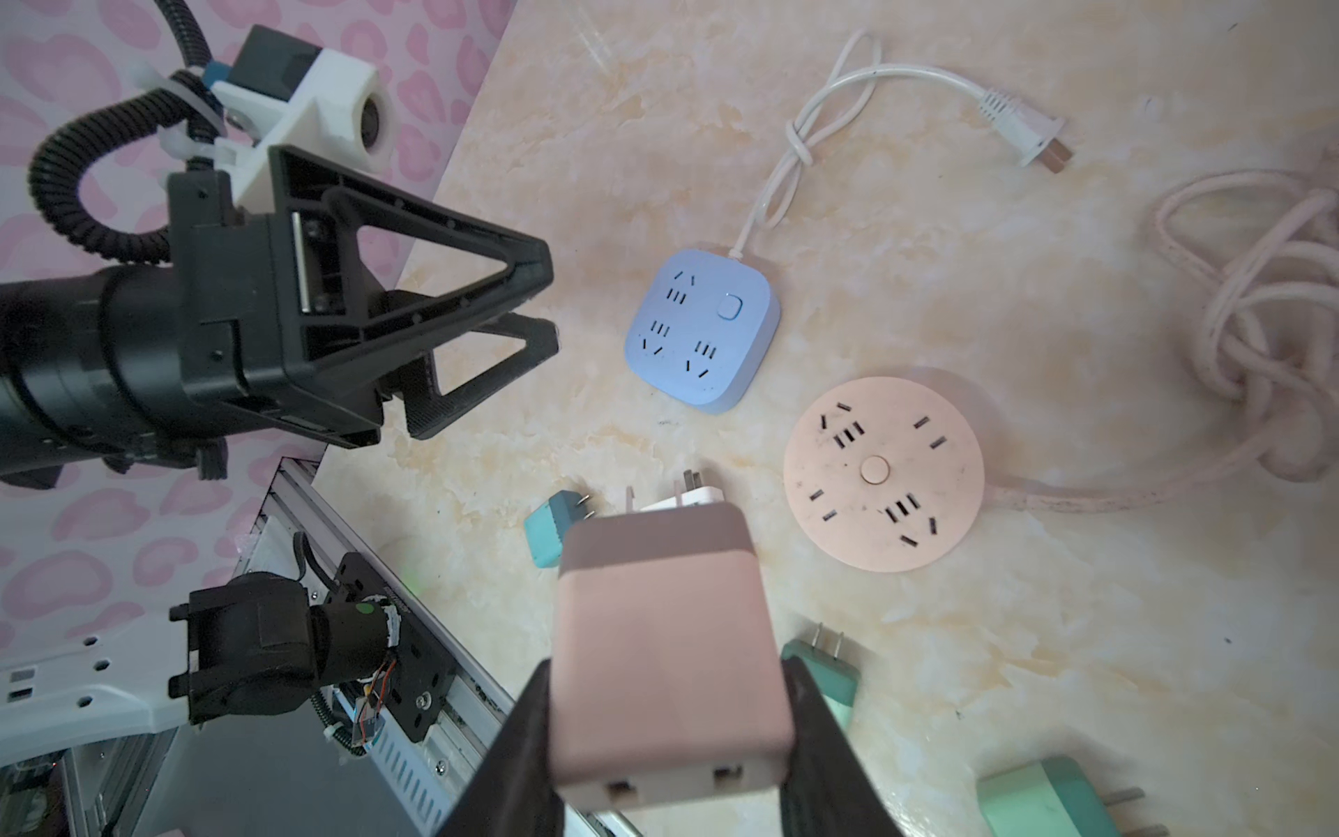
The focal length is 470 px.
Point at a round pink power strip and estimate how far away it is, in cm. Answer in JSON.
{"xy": [886, 469], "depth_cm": 25.4}
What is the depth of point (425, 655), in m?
0.41
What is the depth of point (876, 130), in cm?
33.1
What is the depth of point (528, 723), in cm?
7.6
